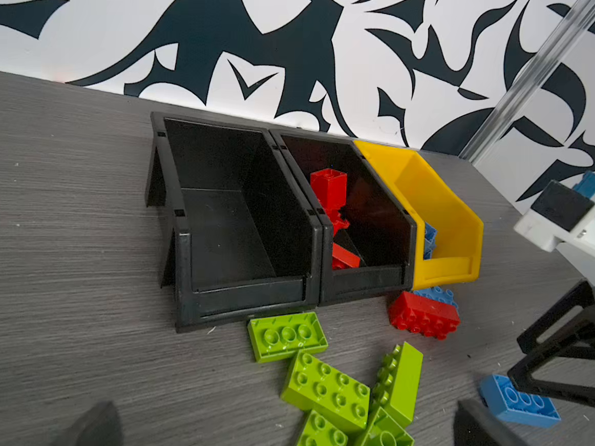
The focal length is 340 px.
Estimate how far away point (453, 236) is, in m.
0.436
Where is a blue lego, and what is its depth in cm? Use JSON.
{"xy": [517, 407], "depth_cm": 31.9}
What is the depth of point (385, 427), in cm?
25.6
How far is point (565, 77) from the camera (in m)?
0.679
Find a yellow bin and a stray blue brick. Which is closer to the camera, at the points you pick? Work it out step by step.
Yellow bin: at (415, 183), depth ≈ 48.3 cm
Stray blue brick: at (439, 294), depth ≈ 38.4 cm
Compare the depths: 38.4 < 48.3
Answer: stray blue brick
